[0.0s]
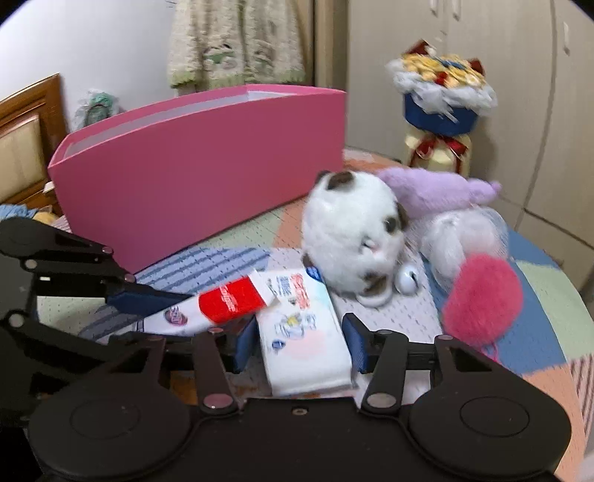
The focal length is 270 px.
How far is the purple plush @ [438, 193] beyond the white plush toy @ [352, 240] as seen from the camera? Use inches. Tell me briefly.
1.2 inches behind.
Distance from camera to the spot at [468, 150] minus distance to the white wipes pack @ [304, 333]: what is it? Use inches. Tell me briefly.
Looks like 17.4 inches.
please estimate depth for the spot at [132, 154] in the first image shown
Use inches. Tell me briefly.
The depth is 6.2 inches.
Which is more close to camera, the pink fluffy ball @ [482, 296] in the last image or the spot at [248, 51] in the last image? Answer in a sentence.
The nearer one is the pink fluffy ball @ [482, 296] in the last image.
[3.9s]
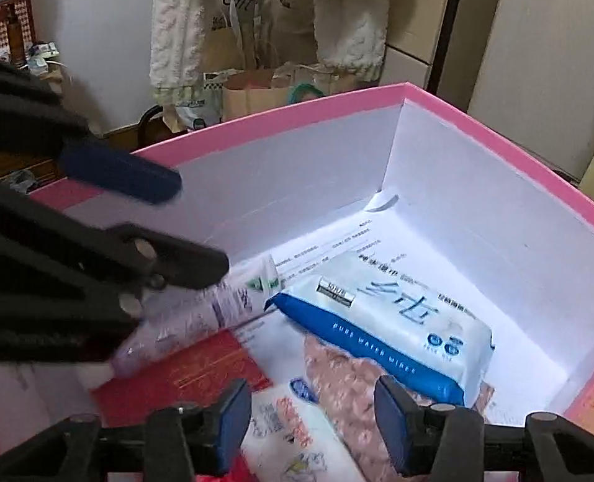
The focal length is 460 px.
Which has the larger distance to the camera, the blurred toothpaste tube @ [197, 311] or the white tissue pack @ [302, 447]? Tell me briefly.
Farther: the blurred toothpaste tube
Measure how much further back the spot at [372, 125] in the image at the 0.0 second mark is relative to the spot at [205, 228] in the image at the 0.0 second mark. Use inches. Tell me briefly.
Estimated 26.0 inches.
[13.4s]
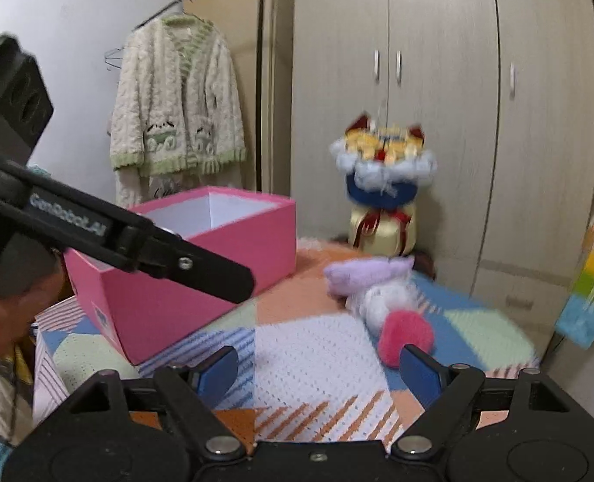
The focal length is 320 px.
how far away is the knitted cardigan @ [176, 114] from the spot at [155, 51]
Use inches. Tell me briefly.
Roughly 11.0 inches in a straight line.
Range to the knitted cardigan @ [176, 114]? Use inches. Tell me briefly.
I'd estimate 43.6 inches.
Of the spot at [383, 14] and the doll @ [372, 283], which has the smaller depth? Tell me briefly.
The doll @ [372, 283] is in front.
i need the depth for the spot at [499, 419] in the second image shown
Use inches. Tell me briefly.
Depth: 9.3 inches.
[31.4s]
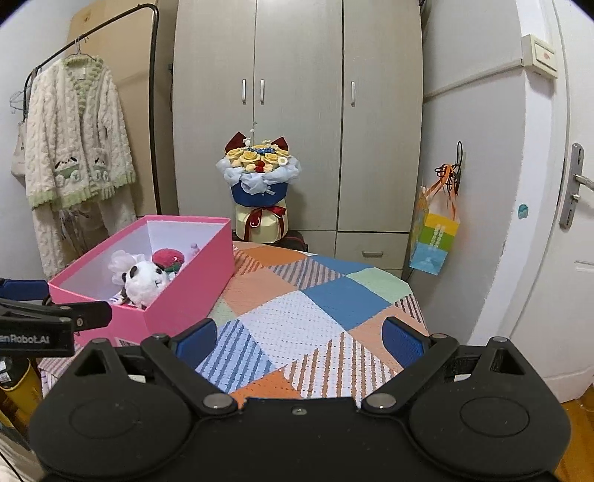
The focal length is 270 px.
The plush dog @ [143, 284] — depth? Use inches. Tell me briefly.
It's 13.9 inches away.
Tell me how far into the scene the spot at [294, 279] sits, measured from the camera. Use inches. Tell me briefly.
I'd estimate 21.3 inches.
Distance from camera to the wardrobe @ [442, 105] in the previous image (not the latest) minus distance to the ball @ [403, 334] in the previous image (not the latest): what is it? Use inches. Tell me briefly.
Just about 22.9 inches.
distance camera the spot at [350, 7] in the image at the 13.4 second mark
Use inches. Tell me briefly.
Looks like 35.7 inches.
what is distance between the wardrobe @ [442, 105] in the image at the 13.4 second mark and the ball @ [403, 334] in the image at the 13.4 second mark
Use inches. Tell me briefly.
My estimate is 33.5 inches.
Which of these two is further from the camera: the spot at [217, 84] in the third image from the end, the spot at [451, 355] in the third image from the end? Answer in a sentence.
The spot at [217, 84] in the third image from the end is the more distant one.
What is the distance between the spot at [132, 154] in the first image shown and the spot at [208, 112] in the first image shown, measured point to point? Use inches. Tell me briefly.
Best guess: 2.5 inches.
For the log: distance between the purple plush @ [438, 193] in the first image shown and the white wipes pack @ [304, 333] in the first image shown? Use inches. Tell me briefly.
Around 5.7 inches, point to point.
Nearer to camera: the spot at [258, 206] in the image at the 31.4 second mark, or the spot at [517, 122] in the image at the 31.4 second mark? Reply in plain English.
Going with the spot at [517, 122] in the image at the 31.4 second mark.
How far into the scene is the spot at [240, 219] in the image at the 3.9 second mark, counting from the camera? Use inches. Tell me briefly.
I'd estimate 11.2 inches.
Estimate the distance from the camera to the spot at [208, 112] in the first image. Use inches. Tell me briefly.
7.1 inches.
